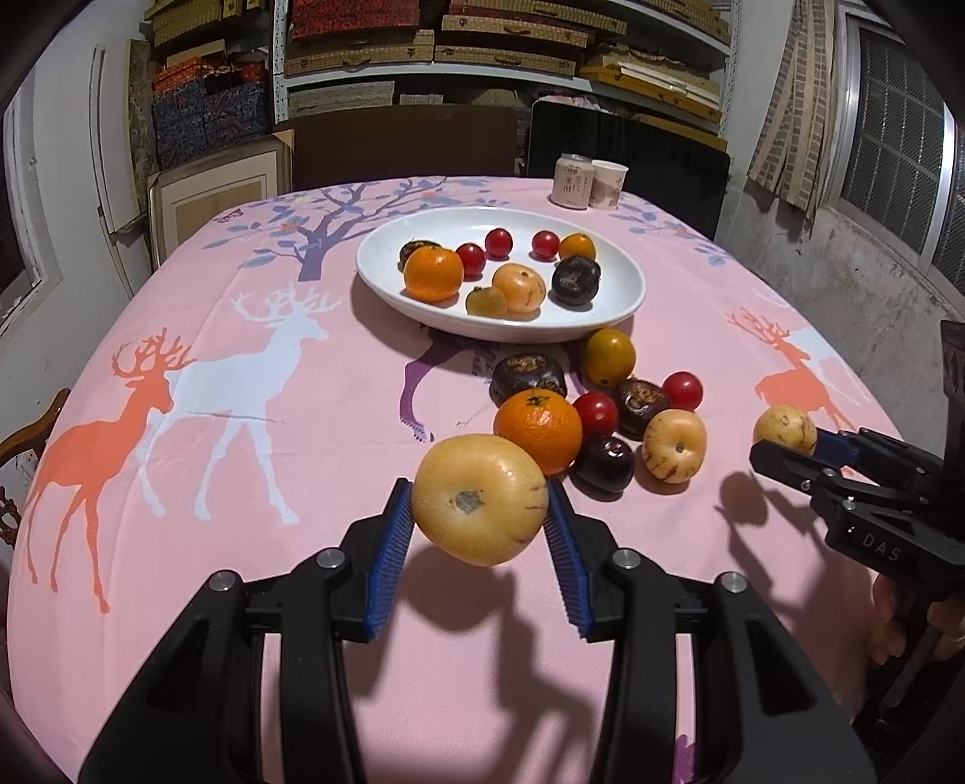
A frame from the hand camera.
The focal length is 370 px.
Input: With columns numbered from the left edge, is the column shift that would bring the small brownish-yellow fruit at pixel (785, 426) to the centre positive or negative?
Output: negative
Input: Which side of centre would the small brownish-yellow fruit at pixel (785, 426) appear on in a copy of this photo wrongly mirrored left-to-right twice, right or left?
Output: right
